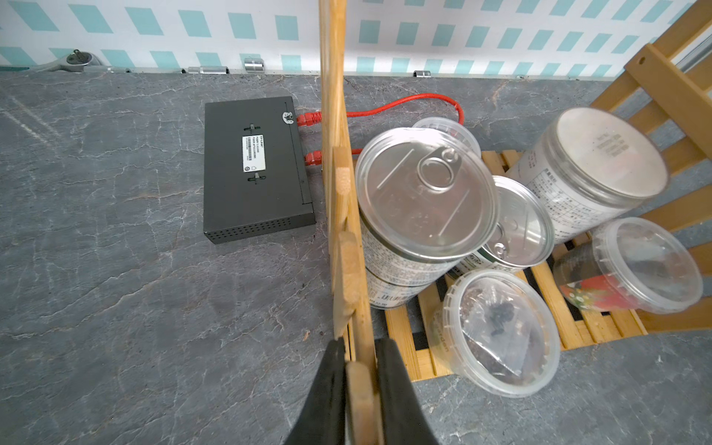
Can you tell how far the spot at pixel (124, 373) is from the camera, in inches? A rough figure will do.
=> The camera is 7 in from the spot at pixel (124, 373).
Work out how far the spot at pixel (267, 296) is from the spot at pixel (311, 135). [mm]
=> I'd say 189 mm.
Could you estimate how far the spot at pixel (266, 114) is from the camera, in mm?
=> Around 289 mm.
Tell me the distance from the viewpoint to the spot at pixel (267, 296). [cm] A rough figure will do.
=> Roughly 23 cm from the viewpoint.
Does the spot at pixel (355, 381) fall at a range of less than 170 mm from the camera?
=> Yes.
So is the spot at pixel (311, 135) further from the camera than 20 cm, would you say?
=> Yes.
